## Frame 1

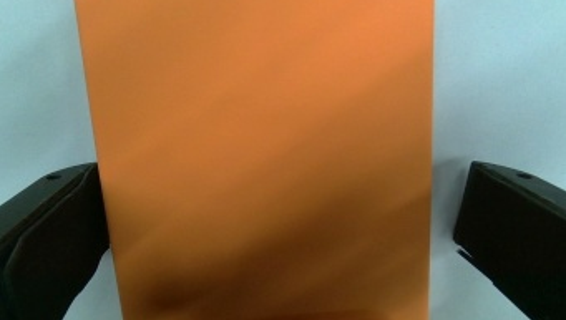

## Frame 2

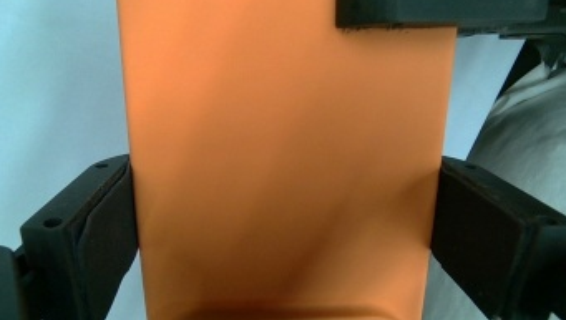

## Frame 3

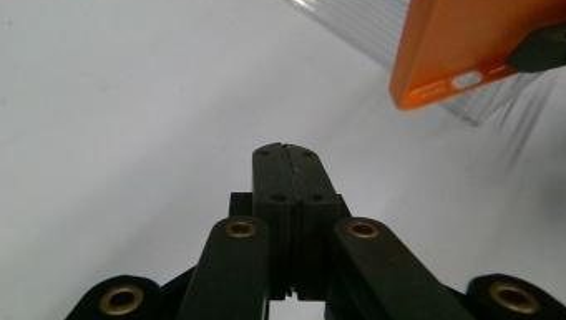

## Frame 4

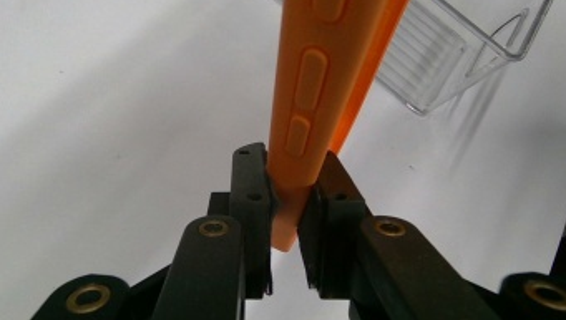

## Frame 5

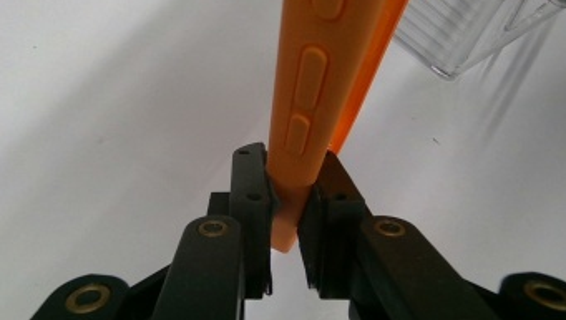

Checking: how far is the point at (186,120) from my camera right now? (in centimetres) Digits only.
18.5

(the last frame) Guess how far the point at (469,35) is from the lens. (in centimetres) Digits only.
24.1

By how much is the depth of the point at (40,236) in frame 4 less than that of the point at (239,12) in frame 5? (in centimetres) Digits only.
4.4

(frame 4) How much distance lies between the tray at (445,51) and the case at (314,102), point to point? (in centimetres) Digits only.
26.1

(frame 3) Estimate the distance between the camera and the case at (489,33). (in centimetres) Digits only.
14.7

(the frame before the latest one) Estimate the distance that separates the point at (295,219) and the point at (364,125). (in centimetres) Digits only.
15.9

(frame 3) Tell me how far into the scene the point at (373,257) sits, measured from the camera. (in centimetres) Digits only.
6.9

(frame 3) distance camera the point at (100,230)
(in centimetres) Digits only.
19.9

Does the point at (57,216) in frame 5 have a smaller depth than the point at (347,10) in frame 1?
No.

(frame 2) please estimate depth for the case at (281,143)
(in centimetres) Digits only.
8.2

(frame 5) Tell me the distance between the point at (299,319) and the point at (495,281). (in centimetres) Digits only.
11.5

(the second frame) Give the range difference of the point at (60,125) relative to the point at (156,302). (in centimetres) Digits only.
5.5

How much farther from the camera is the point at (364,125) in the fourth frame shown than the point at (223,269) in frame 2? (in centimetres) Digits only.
16.3

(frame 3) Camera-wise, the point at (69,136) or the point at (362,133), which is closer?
point at (69,136)

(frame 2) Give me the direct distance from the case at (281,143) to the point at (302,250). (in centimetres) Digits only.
2.7

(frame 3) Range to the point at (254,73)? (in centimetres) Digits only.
28.4

